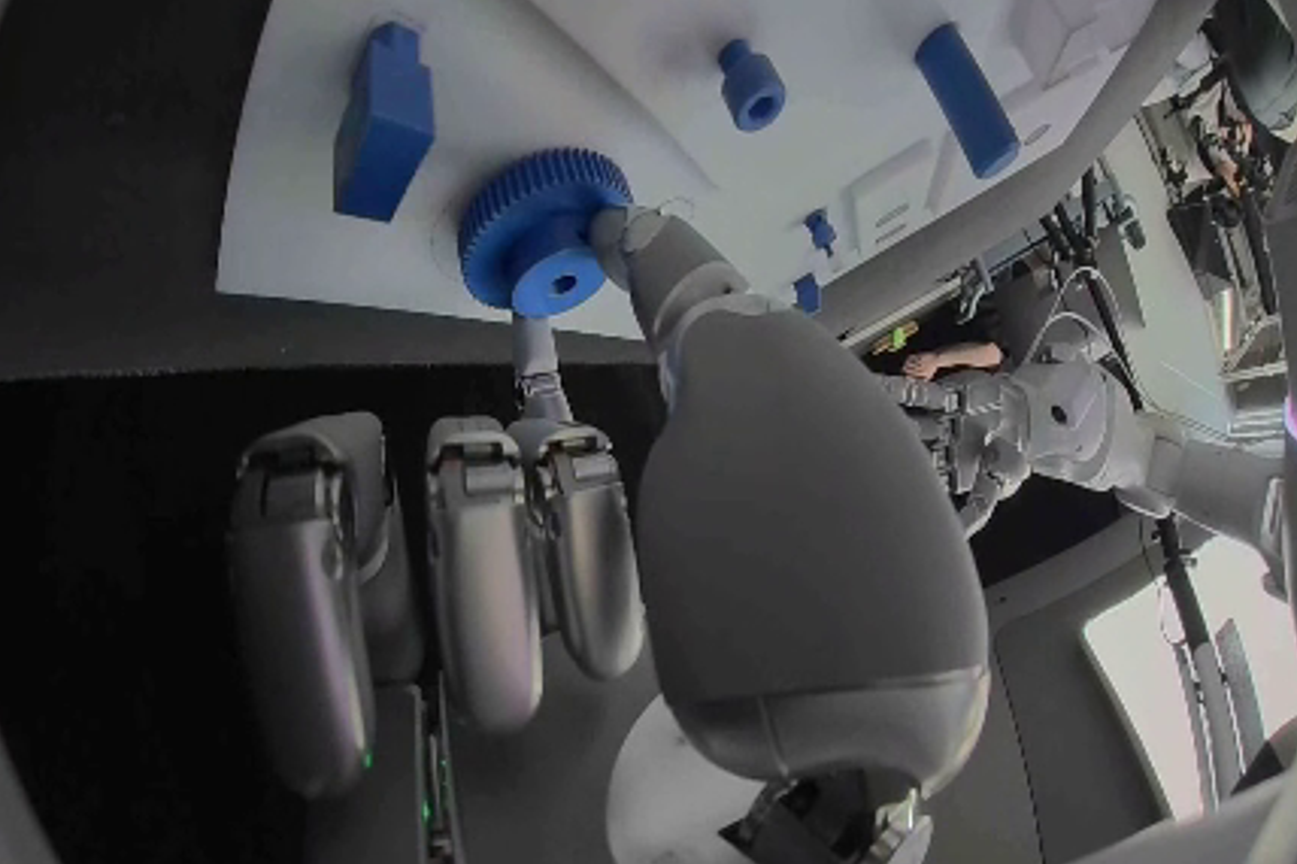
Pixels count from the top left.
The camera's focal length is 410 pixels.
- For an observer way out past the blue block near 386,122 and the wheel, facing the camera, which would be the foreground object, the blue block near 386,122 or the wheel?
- the wheel
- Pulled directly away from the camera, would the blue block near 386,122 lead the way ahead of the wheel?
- no
